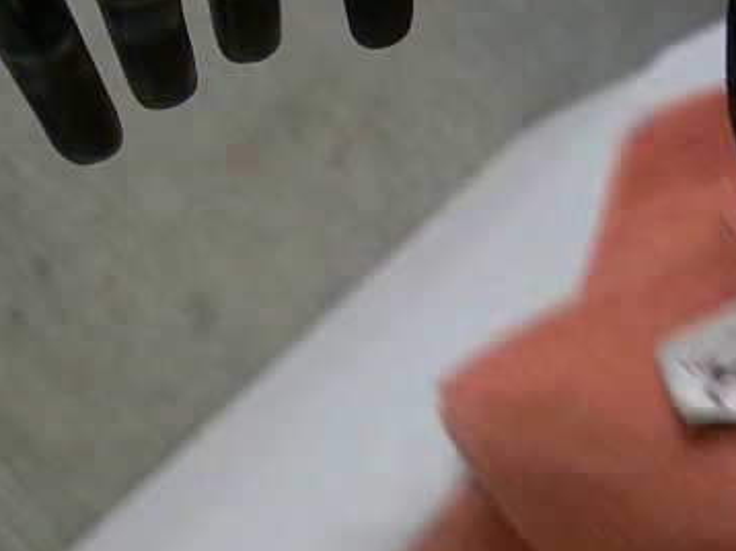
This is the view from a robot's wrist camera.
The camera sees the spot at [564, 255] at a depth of 43.1 centimetres.
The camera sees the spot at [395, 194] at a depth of 78.4 centimetres.
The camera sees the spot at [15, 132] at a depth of 60.5 centimetres.
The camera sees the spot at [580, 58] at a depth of 97.6 centimetres.
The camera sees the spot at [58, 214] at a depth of 61.0 centimetres.
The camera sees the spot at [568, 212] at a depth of 50.0 centimetres.
